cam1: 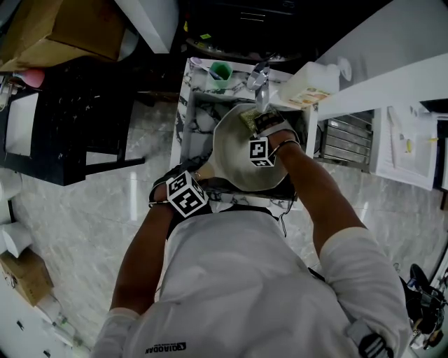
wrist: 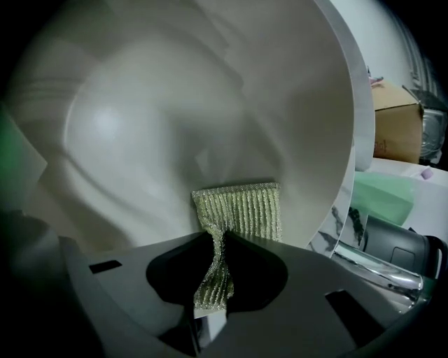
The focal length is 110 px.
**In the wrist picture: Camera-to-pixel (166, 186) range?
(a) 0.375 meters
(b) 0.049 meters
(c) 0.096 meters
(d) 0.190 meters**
(c) 0.096 meters

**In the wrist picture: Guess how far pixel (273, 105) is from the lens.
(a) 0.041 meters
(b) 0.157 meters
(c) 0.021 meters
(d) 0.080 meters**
(d) 0.080 meters

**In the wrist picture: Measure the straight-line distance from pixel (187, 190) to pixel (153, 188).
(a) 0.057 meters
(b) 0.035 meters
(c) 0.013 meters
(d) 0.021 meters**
(b) 0.035 meters

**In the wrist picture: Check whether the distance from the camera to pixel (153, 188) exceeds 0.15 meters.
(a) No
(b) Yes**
(a) No

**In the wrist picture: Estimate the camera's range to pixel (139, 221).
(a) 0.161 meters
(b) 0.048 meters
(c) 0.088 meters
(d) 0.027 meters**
(c) 0.088 meters

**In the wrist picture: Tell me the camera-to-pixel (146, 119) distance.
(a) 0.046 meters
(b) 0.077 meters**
(b) 0.077 meters

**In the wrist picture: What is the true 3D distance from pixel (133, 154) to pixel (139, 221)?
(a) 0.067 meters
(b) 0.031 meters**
(a) 0.067 meters

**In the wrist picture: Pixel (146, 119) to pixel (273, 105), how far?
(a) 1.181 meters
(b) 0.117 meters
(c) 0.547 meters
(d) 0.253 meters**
(b) 0.117 meters

